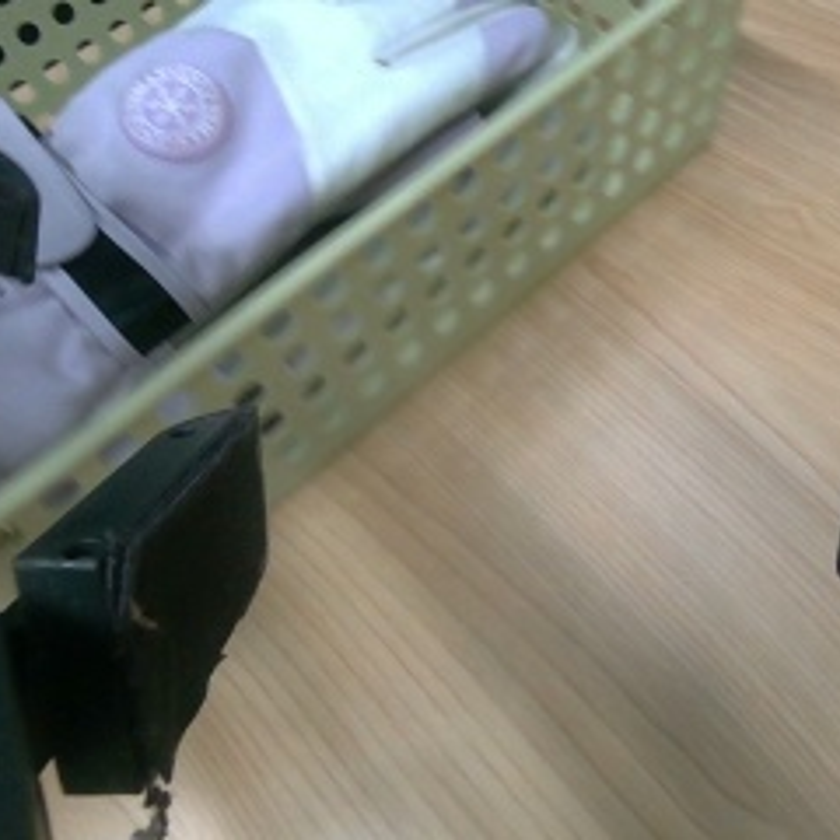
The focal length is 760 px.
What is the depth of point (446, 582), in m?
0.22
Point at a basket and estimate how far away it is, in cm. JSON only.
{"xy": [383, 299], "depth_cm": 19.9}
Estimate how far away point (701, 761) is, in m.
0.19
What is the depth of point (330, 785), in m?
0.19
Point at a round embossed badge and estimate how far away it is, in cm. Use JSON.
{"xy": [173, 113], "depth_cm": 21.8}
